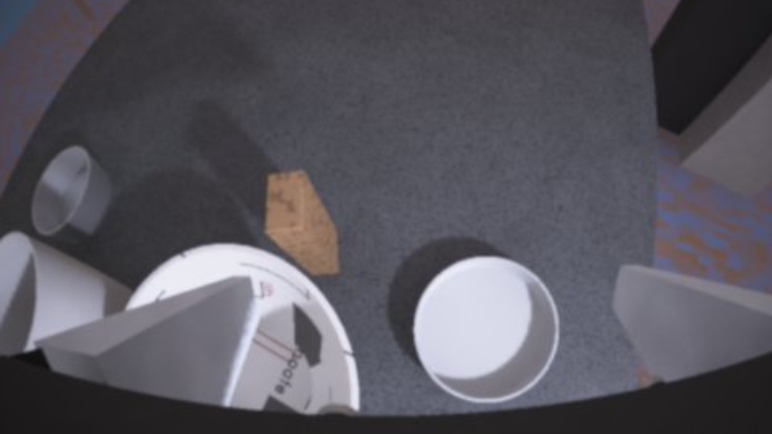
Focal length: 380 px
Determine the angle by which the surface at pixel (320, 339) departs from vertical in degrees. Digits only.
29
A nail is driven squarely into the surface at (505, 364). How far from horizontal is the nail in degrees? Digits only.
90
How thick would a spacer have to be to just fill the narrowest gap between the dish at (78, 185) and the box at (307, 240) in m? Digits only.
0.214
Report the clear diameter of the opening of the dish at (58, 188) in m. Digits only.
0.085
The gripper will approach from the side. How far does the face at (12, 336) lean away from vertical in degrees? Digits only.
1
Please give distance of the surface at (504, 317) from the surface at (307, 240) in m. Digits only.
0.143
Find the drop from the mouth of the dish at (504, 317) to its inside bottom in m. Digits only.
0.017
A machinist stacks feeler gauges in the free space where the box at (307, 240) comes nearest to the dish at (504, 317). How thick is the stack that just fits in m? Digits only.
0.061
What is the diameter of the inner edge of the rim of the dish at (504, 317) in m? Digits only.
0.092
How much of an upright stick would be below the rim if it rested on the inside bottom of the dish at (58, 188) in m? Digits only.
0.035
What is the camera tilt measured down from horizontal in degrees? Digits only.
68
